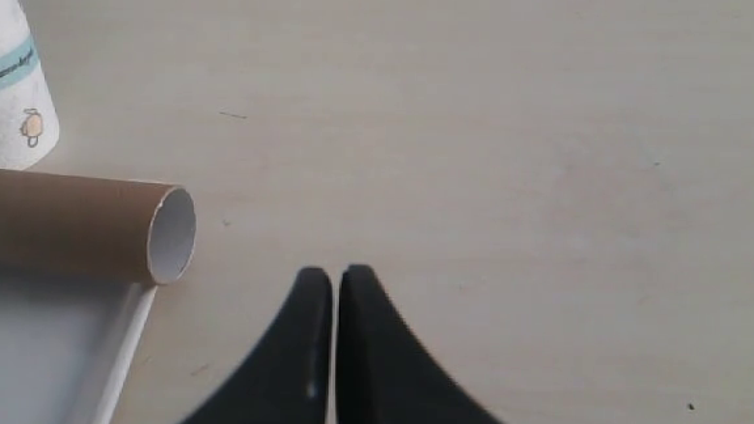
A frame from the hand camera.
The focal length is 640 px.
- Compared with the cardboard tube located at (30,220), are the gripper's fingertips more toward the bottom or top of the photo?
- bottom
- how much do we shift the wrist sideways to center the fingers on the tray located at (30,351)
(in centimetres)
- left 14.7 centimetres
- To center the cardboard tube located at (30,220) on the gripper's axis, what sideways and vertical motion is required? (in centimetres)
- left 14.5 centimetres, down 7.1 centimetres
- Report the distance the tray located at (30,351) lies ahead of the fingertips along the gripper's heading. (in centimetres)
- ~15.8 centimetres
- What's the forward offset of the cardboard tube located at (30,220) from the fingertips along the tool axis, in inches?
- ~6.9 inches
